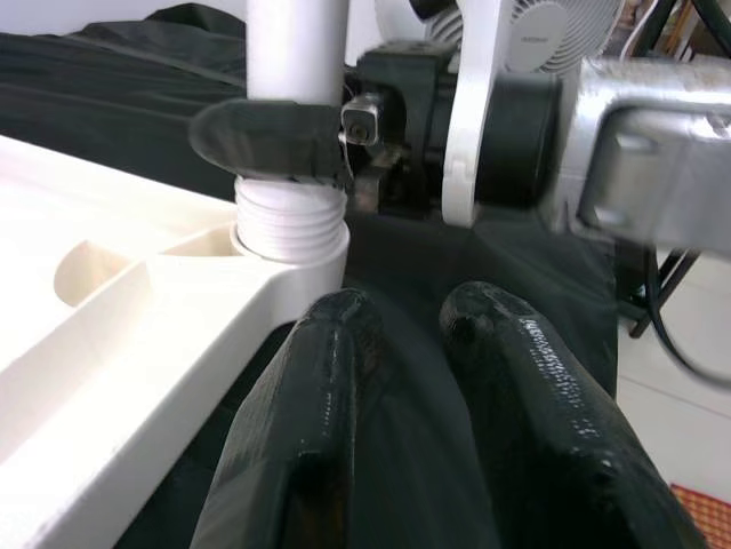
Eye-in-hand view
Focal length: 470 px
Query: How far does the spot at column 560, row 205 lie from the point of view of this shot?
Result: 14.3 centimetres
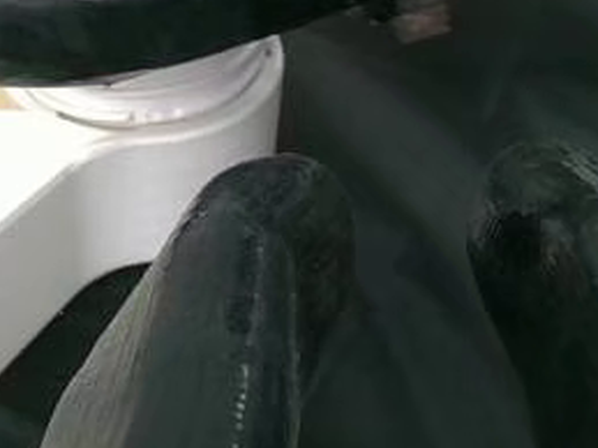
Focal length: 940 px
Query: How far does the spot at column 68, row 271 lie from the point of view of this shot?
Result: 17.8 centimetres
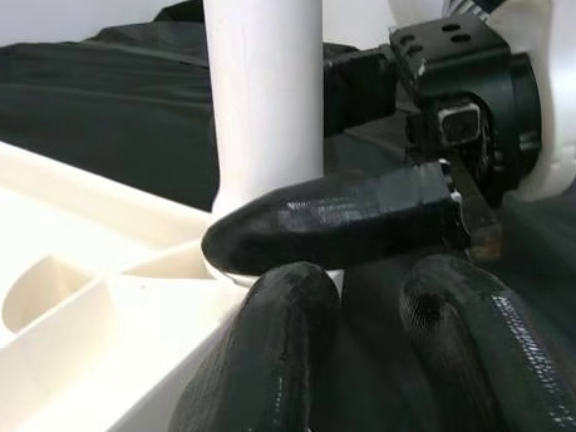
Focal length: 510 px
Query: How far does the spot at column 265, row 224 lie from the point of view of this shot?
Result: 13.5 centimetres
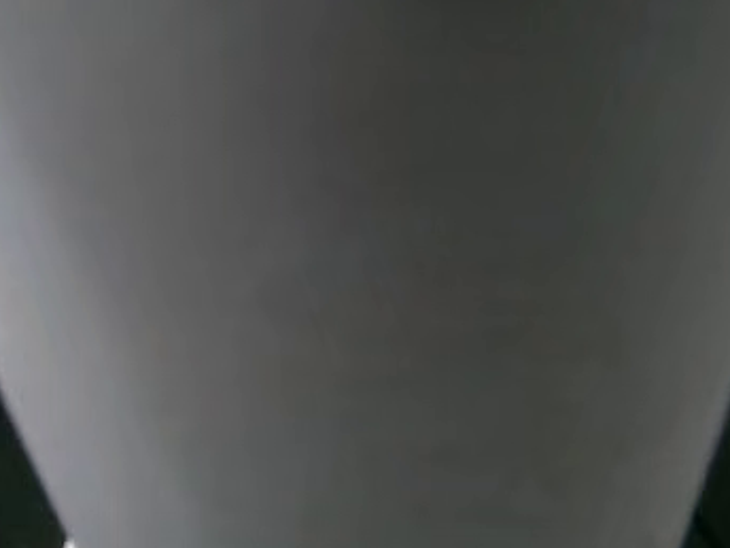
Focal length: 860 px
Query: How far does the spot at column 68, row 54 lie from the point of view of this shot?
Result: 4.0 centimetres
